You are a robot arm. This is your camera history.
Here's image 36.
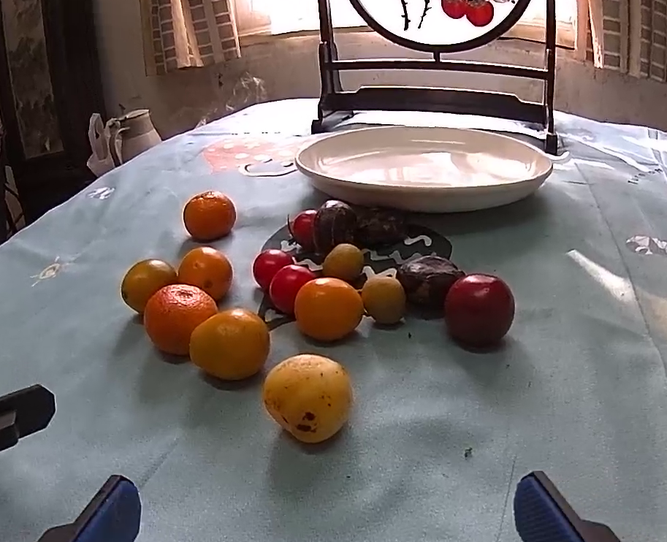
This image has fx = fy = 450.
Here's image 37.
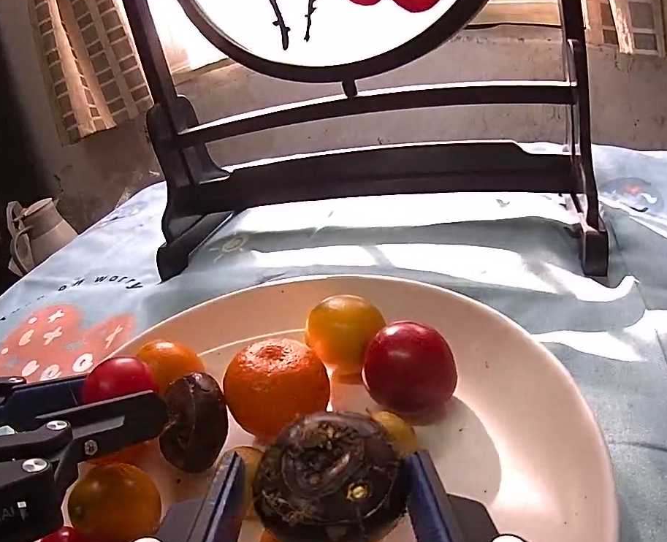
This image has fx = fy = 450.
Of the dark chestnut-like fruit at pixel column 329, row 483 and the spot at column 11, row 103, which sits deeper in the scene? spot at column 11, row 103
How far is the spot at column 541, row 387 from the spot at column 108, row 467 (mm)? 172
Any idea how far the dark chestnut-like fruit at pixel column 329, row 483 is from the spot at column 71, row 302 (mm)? 359
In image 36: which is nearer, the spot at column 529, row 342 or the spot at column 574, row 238 spot at column 529, row 342
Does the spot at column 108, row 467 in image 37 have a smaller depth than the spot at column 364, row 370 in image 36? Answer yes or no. Yes
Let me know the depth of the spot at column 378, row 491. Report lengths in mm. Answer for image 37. 99
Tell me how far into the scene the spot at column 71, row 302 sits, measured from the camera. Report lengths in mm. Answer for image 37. 365
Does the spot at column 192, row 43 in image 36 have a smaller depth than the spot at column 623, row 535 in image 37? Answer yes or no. No
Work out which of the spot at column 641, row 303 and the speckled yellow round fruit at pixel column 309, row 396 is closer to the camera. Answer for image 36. speckled yellow round fruit at pixel column 309, row 396
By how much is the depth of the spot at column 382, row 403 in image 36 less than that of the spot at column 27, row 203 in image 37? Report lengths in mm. 1091
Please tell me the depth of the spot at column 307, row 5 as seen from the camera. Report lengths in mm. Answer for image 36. 1199
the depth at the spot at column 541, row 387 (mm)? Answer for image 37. 156
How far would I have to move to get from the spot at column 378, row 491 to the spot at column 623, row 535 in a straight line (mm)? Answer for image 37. 101
